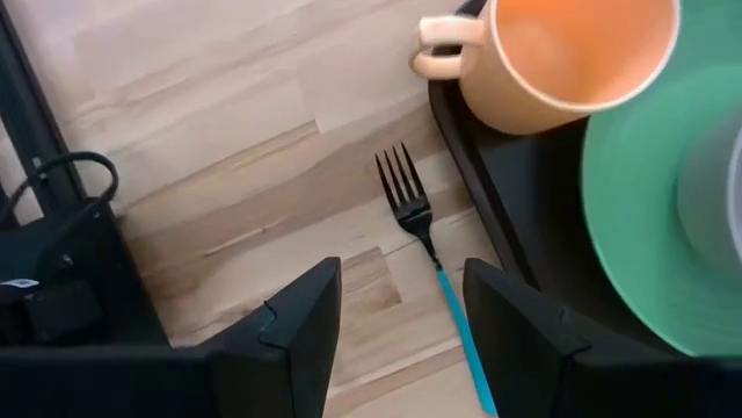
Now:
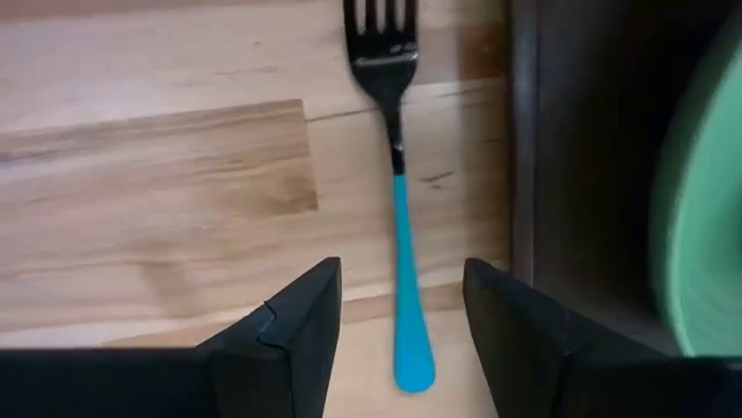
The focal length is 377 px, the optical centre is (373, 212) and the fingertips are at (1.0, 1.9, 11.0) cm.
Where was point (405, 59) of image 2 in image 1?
[425, 213]
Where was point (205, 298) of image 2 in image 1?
[351, 370]
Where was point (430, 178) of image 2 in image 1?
[460, 268]
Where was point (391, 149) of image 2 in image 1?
[432, 258]
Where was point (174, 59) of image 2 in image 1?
[318, 244]
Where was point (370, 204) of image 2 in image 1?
[430, 291]
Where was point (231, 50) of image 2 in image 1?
[342, 232]
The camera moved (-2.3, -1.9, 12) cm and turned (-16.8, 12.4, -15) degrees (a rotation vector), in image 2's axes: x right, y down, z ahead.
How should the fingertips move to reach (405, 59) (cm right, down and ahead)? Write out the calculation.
Match in image 1: (425, 213)
Lens distortion: small
Without the rotation = (425, 213) rotated by (16.8, -12.4, 15) degrees = (357, 104)
Shift in x = 357 - 405 = -48 px
Pixels from centre = 357 - 373 = -16 px
Depth = (focal length * move right - pixels from centre * move ahead) / shift = (377 * (-2.3) - (-16) * 12) / (-48) = (-867.1 - (-192)) / (-48) = -675.1 / (-48) = 14.1 cm
Right of the camera = (x - centre x) * depth / focal length = (405 - 373) * 14.1 / 377 = 1.2 cm
Down from the camera = (y - centre y) * depth / focal length = (59 - 212) * 14.1 / 377 = -5.7 cm
Offset = (right, down, depth) - fingertips = (1.2, -5.7, 14.1) - (1.0, 1.9, 11.0) = (0.2, -7.6, 3.1) cm
Is that point where the fingertips would close? no
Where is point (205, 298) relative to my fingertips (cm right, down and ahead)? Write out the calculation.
Match in image 1: (351, 370)
Lens distortion: small
Without the rotation = (351, 370) rotated by (16.8, -12.4, 15) degrees = (246, 235)
Shift in y = 235 - 298 = -63 px
Pixels from centre = 235 - 212 = 23 px
Depth = (focal length * move down - pixels from centre * move ahead) / shift = (377 * (-1.9) - 23 * 12) / (-63) = (-716.3 - 276) / (-63) = -992.3 / (-63) = 15.8 cm
Right of the camera = (x - centre x) * depth / focal length = (205 - 373) * 15.8 / 377 = -7.0 cm
Down from the camera = (y - centre y) * depth / focal length = (298 - 212) * 15.8 / 377 = 3.6 cm
Offset = (right, down, depth) - fingertips = (-7.0, 3.6, 15.8) - (1.0, 1.9, 11.0) = (-8.0, 1.7, 4.8) cm
Is that point where the fingertips would close? no
